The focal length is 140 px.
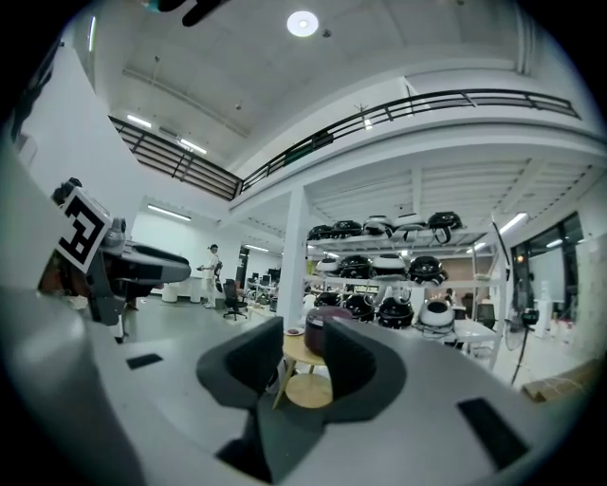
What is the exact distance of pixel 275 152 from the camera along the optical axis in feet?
13.253

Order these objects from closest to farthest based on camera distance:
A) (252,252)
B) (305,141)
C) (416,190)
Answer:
(416,190), (305,141), (252,252)

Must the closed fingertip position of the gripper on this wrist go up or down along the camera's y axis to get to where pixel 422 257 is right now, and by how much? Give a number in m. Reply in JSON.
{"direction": "down", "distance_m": 0.059}

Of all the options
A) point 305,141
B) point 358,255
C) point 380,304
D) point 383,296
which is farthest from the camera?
point 305,141

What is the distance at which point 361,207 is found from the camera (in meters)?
2.725

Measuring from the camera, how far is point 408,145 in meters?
1.082

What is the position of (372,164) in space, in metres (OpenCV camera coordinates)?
(0.736, -0.862, 1.340)

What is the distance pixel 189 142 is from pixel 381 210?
23.129ft

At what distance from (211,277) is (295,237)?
10.931 feet

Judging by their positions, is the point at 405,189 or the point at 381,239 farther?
the point at 405,189

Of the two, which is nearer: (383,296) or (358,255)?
(383,296)

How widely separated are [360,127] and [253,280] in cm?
710.5

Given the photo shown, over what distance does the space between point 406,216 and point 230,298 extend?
14.092 ft

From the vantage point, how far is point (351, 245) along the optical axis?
5.591ft

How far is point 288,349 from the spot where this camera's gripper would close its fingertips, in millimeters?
810

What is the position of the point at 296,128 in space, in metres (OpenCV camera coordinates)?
(-0.193, -3.068, 3.179)

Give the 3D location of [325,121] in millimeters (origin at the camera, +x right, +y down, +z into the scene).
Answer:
(542, -3044, 2863)

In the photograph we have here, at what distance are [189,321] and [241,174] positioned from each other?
5.159 m

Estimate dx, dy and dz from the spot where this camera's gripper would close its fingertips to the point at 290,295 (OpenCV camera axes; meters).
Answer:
(-0.142, 0.530, 1.481)

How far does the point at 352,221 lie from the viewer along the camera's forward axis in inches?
58.88

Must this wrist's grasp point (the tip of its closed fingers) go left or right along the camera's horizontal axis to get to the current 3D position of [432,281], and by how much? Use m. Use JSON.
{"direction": "right", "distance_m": 0.988}

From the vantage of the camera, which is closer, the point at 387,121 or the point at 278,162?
the point at 387,121

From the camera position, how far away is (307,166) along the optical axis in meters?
1.860

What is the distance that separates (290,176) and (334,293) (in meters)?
1.825

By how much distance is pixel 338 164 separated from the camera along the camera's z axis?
5.224 feet

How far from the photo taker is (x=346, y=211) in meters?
2.977

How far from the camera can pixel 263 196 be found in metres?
2.509
